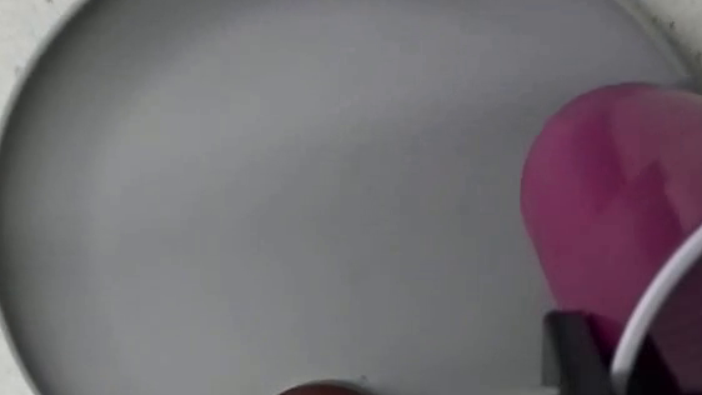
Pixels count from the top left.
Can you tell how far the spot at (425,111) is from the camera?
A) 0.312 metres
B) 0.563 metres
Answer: A) 0.312 metres
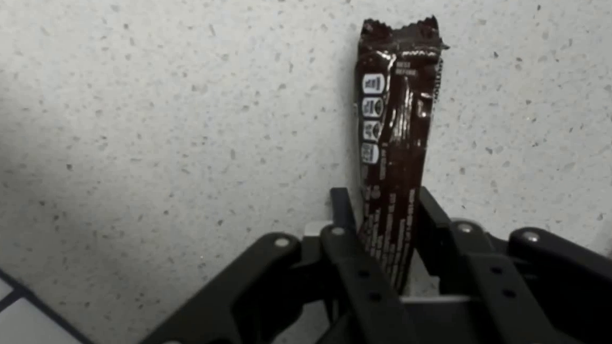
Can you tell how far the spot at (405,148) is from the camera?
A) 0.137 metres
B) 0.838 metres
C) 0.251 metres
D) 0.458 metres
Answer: A) 0.137 metres
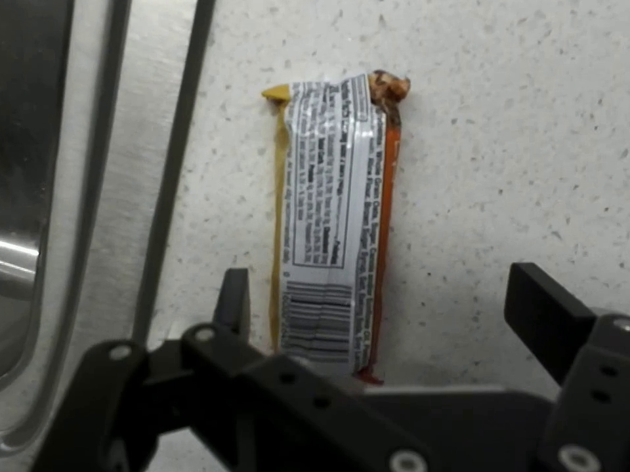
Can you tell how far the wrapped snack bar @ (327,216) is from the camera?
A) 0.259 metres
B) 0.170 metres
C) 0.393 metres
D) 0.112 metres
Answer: B) 0.170 metres
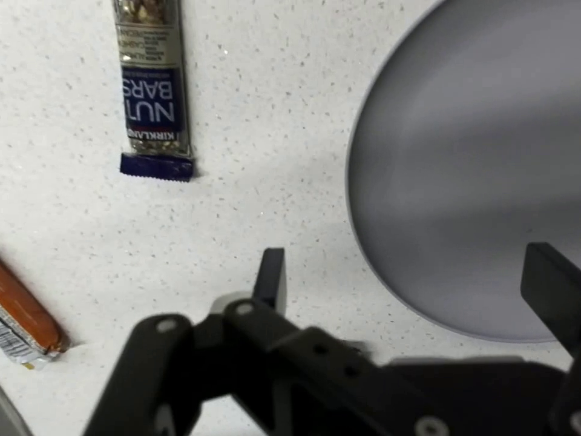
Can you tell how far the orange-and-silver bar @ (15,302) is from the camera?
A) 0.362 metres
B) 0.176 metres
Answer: A) 0.362 metres
